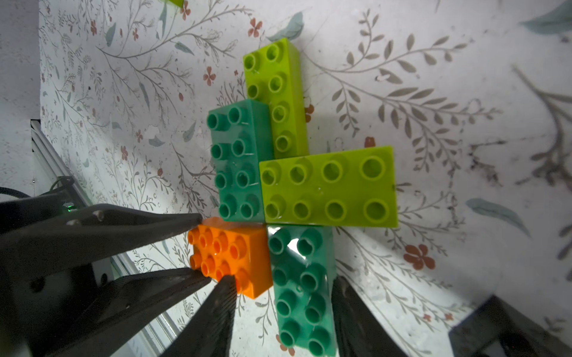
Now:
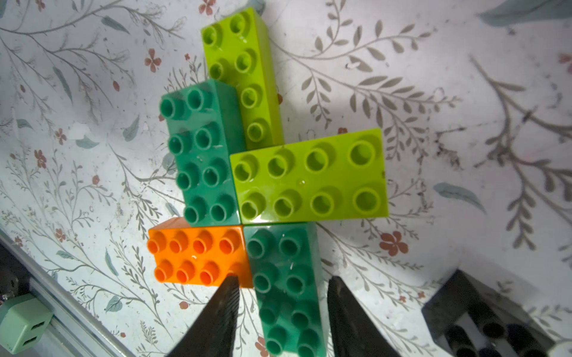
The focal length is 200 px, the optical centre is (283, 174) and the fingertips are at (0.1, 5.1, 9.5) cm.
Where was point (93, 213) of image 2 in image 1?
[155, 199]
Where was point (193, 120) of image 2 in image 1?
[231, 131]
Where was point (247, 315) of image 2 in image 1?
[271, 307]
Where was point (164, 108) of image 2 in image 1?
[210, 121]
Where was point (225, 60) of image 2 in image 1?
[261, 82]
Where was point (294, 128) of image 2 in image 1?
[323, 135]
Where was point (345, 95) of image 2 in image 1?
[373, 106]
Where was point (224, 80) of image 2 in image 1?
[259, 98]
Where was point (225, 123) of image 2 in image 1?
[257, 134]
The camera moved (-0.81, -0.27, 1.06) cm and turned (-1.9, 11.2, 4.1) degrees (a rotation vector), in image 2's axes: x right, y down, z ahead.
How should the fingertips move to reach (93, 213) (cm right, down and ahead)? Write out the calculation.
In image 1: (155, 199)
Lens distortion: small
With the camera's turn undone = (155, 199) rotated by (1.9, -11.2, -4.1) degrees = (94, 208)
Shift in y = 208 - 213 = -5 px, too small to triangulate
Depth by eye ~ 19.4 cm
Right of the camera ~ -18.5 cm
Down from the camera ~ 3.5 cm
From the fingertips = (right, down, depth) - fingertips = (-18.5, 3.5, 19.4) - (0.1, 5.1, 9.5) = (-18.6, -1.6, 9.9) cm
Between the fingers? no
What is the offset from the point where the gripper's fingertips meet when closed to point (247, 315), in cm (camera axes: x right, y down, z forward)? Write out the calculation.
In image 1: (271, 307)
Lens distortion: small
With the camera's turn undone = (271, 307) rotated by (1.9, -11.2, -4.1) degrees = (241, 303)
Shift in y = 303 - 315 = -12 px
Pixels from centre = 303 - 174 = 129 px
Depth = (focal length * move down - pixels from centre * move ahead) / shift = (200 * (-0.27) - 129 * 1.06) / (-12) = (-54 - 136.74) / (-12) = -190.74 / (-12) = 15.9 cm
Right of the camera ~ -2.9 cm
Down from the camera ~ 10.5 cm
From the fingertips = (right, down, depth) - fingertips = (-2.9, 10.5, 15.9) - (0.1, 5.1, 9.5) = (-3.0, 5.4, 6.4) cm
Between the fingers? no
